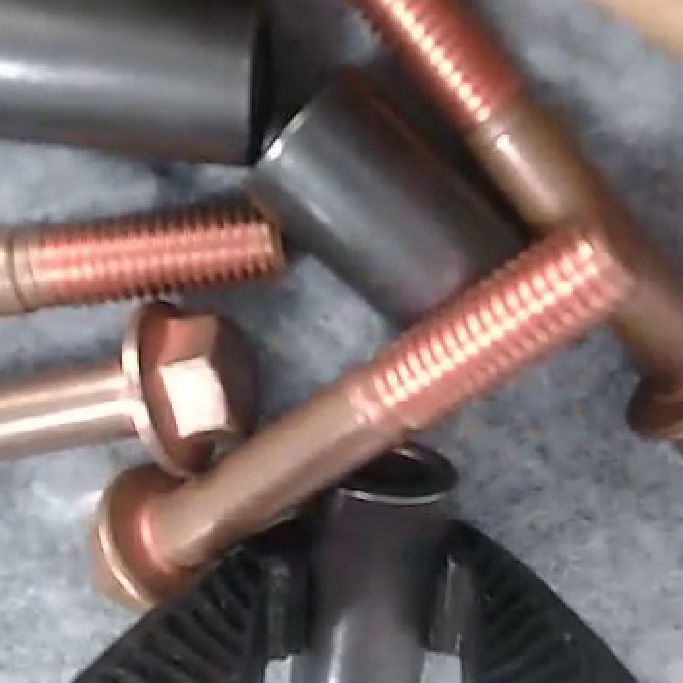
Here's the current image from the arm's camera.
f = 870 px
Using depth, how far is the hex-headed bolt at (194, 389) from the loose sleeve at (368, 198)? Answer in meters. Best guess: 0.032 meters.
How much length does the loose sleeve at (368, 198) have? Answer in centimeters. 2.6 centimeters.
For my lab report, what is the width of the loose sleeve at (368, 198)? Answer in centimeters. 1.8 centimeters or so.
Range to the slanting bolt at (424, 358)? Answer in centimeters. About 9.7 centimeters from the camera.
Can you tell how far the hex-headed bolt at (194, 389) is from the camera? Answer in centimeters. Roughly 10.8 centimeters.
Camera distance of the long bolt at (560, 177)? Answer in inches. I'd estimate 4.0 inches.
